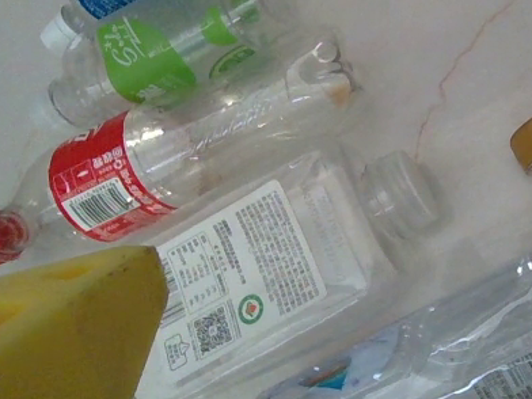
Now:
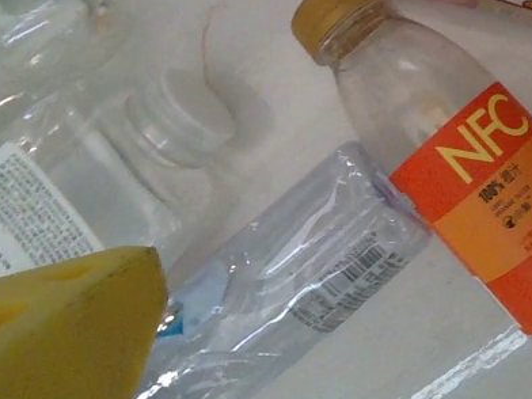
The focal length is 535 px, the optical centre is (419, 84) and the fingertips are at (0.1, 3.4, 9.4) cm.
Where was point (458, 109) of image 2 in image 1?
out of view
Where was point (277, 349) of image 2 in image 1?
out of view
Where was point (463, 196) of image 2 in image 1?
out of view
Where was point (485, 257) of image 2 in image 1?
out of view
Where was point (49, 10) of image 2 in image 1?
[327, 85]
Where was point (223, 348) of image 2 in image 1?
out of view
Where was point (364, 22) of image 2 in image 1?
out of view
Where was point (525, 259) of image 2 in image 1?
out of view
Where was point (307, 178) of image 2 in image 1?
[503, 269]
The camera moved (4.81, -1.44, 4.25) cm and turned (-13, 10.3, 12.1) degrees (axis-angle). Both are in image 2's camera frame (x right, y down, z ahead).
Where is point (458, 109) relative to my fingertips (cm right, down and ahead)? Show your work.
In image 1: out of view, so can't triangulate
Estimated depth ~ 19.1 cm
Right of the camera = (x - centre x) * depth / focal length = (458 - 419) * 19.1 / 535 = 1.4 cm
Down from the camera = (y - centre y) * depth / focal length = (109 - 84) * 19.1 / 535 = 0.9 cm
Offset = (right, down, depth) - fingertips = (1.4, 0.9, 19.1) - (0.1, 3.4, 9.4) = (1.3, -2.5, 9.7) cm
Between the fingers? no
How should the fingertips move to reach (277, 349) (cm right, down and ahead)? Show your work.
In image 1: out of view, so can't triangulate
Estimated depth ~ 20.3 cm
Right of the camera ~ -5.5 cm
Down from the camera ~ 10.2 cm
Offset = (right, down, depth) - fingertips = (-5.5, 10.2, 20.3) - (0.1, 3.4, 9.4) = (-5.6, 6.8, 10.9) cm
Between the fingers? no
